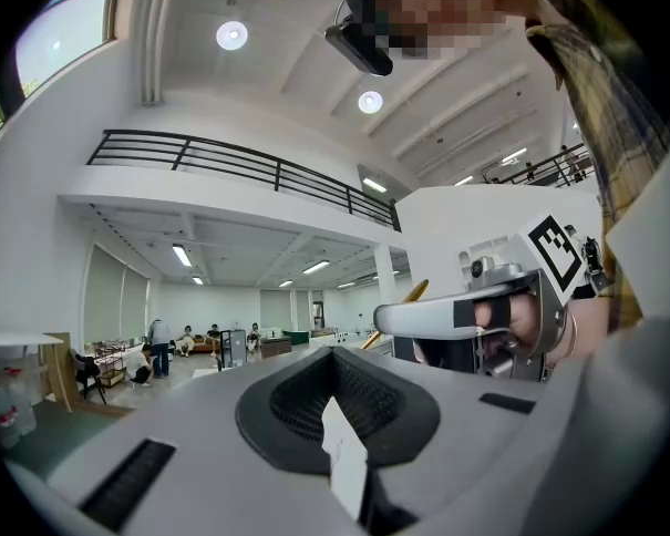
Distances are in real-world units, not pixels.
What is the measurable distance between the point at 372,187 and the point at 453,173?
3936mm

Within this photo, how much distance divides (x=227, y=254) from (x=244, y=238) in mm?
993

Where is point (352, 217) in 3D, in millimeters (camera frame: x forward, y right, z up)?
(3085, 338, 959)

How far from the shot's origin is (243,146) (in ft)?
7.253

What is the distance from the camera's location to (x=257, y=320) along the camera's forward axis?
641.5 cm

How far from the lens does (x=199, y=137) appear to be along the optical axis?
1775 millimetres

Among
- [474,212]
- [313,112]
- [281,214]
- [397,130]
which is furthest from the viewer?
[397,130]

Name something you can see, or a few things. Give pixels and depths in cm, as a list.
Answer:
- balcony railing (243,162): 227.7 cm

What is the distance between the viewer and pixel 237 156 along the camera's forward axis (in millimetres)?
2172

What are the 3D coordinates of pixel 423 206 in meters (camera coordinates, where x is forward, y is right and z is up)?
(3.550, 2.088, 1.444)

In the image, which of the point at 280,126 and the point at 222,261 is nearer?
the point at 280,126

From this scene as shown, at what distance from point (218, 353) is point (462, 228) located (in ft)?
25.446

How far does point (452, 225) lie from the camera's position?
2.978 meters

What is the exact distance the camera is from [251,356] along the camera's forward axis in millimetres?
4883

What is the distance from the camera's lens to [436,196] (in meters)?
3.287

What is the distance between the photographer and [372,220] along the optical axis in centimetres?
413.2

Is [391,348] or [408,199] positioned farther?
[408,199]

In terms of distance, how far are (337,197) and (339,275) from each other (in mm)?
3538
